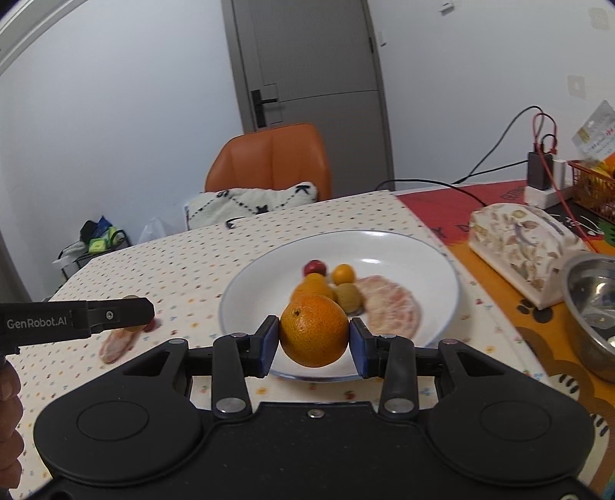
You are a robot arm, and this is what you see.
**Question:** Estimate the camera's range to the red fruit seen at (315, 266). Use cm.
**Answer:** 29.2 cm

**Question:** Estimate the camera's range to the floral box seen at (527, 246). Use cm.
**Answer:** 21.4 cm

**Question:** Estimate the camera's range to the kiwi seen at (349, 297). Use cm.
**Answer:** 24.1 cm

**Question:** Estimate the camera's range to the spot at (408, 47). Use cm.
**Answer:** 106.5 cm

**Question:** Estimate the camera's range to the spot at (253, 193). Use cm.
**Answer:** 89.7 cm

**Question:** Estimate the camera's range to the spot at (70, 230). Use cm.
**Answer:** 161.5 cm

